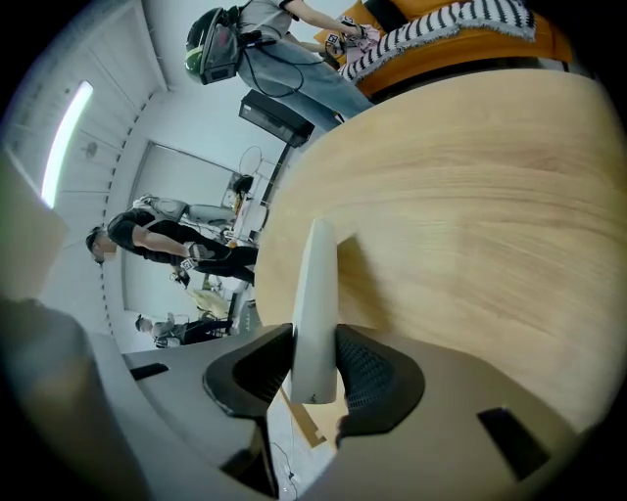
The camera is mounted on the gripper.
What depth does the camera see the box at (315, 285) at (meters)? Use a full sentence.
The distance from the camera to the box at (315, 285) comes out to 0.109 m.
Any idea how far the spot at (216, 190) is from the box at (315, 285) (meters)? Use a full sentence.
The real-world distance between the spot at (216, 190) and the box at (315, 285) is approximately 3.007 m.
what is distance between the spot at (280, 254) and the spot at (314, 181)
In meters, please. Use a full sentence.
The Euclidean distance from the spot at (280, 254) to the spot at (314, 181) measures 0.174 m.
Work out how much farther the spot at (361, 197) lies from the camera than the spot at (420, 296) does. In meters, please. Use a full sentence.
From the viewpoint, the spot at (361, 197) is farther than the spot at (420, 296) by approximately 0.074 m.
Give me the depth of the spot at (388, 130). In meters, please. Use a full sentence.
The distance from the camera to the spot at (388, 130) is 0.153 m.
